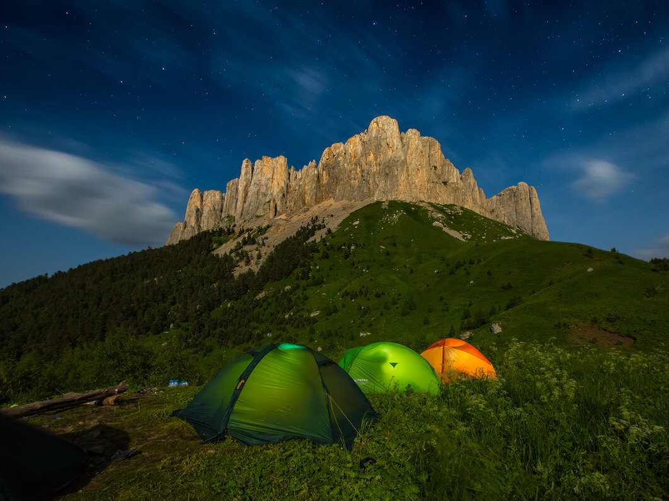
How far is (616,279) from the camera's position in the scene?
106 feet

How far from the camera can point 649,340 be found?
22.3 meters

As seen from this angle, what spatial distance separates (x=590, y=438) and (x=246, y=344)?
78448mm

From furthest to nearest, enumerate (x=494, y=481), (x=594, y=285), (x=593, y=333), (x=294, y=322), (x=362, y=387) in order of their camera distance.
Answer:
(x=294, y=322)
(x=594, y=285)
(x=593, y=333)
(x=362, y=387)
(x=494, y=481)

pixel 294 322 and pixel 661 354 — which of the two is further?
pixel 294 322

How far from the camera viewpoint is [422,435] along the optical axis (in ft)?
20.5

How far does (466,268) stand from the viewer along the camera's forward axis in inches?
2355

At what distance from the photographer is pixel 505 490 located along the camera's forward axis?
4160mm

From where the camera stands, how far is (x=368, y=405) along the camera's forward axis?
30.0 ft

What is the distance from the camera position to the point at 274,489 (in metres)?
5.78

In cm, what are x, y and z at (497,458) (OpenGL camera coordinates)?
(289, -370, -488)

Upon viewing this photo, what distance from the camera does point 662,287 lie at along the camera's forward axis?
2798 cm

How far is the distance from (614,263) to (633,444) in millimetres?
50919

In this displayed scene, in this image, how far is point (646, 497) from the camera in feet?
10.9

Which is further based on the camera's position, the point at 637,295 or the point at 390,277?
the point at 390,277

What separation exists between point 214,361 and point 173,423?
73.1 meters

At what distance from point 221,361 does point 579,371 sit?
77.0m

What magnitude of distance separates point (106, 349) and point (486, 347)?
29996 millimetres

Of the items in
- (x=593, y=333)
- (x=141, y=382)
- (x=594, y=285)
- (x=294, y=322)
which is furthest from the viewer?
(x=294, y=322)

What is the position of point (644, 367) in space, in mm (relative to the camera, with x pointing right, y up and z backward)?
(9522, -3614, -8255)

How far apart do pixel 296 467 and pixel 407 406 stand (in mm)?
4054

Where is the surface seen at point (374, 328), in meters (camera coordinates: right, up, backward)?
(8.48, -16.30, -58.24)

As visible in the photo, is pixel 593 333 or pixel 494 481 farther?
pixel 593 333
